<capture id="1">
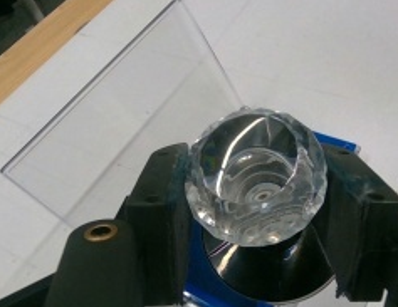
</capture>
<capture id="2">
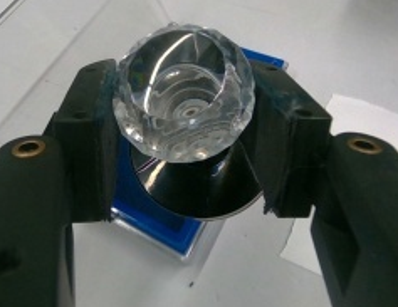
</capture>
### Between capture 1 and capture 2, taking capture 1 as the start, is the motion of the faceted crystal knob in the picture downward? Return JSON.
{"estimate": "no"}

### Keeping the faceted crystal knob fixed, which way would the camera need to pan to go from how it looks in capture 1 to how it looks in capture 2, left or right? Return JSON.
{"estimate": "right"}

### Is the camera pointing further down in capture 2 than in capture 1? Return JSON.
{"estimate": "yes"}

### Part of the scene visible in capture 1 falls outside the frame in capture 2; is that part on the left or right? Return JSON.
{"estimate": "left"}

